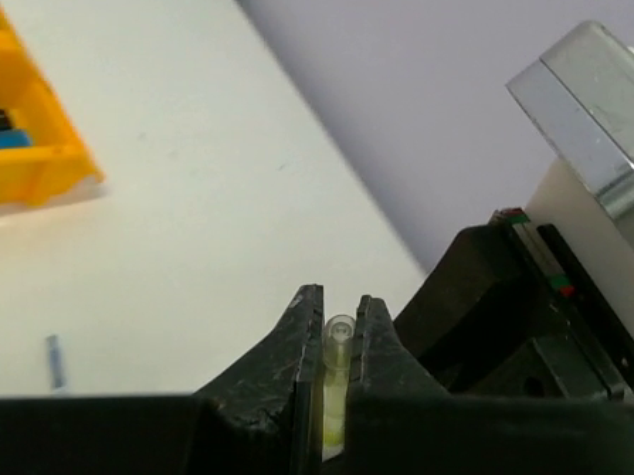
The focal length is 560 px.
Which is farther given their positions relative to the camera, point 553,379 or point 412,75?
point 412,75

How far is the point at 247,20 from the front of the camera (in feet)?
2.718

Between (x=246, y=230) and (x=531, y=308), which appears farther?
(x=246, y=230)

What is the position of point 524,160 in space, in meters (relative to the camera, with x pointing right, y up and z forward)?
(0.258, 0.096, 0.676)

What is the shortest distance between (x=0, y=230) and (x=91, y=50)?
25.2 cm

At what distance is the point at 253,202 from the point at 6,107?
0.811ft

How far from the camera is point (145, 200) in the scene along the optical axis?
1.815 ft

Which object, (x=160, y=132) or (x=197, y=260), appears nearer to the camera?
(x=197, y=260)

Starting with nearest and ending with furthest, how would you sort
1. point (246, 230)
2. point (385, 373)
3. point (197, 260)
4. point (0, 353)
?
point (385, 373) < point (0, 353) < point (197, 260) < point (246, 230)

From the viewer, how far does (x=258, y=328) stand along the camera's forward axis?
0.547 meters

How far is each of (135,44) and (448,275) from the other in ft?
2.011

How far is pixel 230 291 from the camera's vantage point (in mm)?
553

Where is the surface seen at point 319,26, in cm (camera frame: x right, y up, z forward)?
(0.5, 31.6, 83.8)

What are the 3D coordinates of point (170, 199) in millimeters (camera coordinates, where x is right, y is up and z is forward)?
(-145, 38, 572)

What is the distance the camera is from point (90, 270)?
48.4cm

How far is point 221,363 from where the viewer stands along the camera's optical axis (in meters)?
0.505

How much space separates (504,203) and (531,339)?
60.8cm

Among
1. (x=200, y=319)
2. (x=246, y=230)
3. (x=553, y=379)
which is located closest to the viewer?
(x=553, y=379)

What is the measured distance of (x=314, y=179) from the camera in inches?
28.30

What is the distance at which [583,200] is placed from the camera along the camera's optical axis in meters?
0.133

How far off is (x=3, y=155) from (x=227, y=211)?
22.0 cm

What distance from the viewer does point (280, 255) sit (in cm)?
61.5

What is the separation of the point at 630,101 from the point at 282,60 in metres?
0.835
